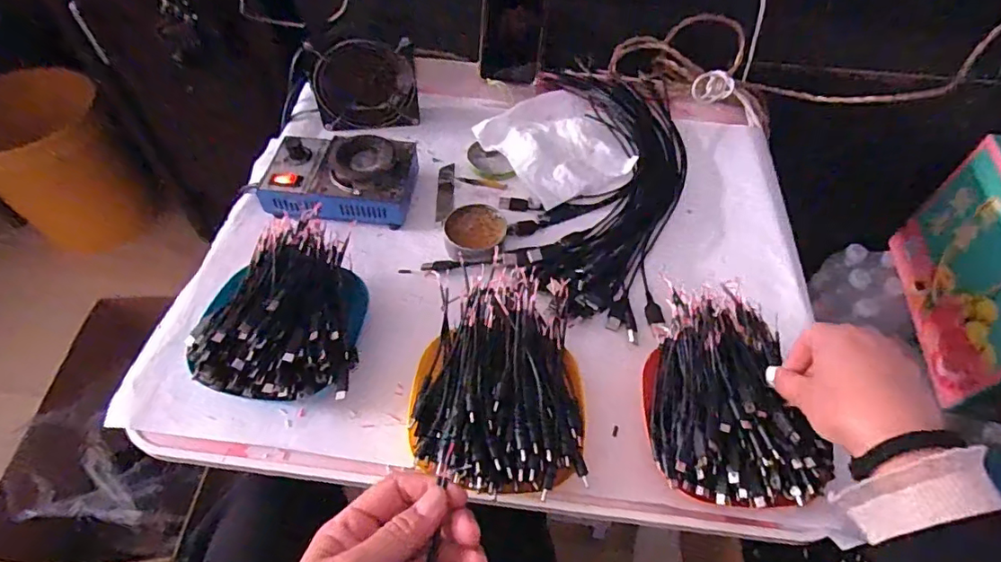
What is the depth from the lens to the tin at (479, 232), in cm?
55.5
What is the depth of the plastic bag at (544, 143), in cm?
65.0
